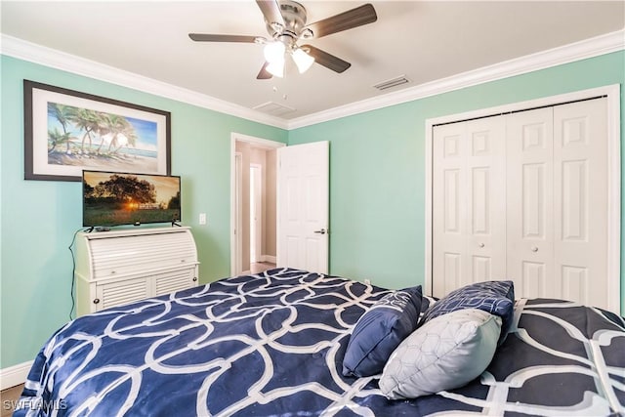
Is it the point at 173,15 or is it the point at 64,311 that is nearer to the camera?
the point at 173,15

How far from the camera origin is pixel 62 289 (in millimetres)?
2377

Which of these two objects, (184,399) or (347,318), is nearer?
(184,399)

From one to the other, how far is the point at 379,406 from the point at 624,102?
107 inches

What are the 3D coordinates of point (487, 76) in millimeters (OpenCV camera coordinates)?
(1567, -1179, 2584)

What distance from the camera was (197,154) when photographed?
127 inches

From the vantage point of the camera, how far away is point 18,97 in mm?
2160

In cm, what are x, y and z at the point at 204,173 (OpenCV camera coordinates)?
(-123, -40, 329)

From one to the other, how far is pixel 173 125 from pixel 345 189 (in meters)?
2.06

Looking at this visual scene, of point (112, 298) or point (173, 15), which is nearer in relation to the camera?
point (173, 15)

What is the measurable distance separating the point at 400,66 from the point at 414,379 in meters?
2.47

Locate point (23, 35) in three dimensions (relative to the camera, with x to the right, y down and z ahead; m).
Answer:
(-2.06, -1.23, 2.06)

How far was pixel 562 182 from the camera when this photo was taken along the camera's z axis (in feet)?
7.48

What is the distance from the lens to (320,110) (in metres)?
3.73

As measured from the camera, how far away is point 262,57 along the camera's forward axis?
7.79ft

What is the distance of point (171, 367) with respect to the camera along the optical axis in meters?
1.04

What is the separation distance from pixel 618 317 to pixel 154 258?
9.78ft

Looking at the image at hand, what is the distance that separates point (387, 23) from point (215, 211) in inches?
99.5

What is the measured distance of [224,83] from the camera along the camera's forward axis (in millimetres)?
2891

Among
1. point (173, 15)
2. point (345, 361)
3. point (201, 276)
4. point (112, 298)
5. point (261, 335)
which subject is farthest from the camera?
point (201, 276)

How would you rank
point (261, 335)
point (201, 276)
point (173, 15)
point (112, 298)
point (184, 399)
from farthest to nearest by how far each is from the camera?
point (201, 276)
point (112, 298)
point (173, 15)
point (261, 335)
point (184, 399)

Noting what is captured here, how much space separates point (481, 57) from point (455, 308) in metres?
2.19

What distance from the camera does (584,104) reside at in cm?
220
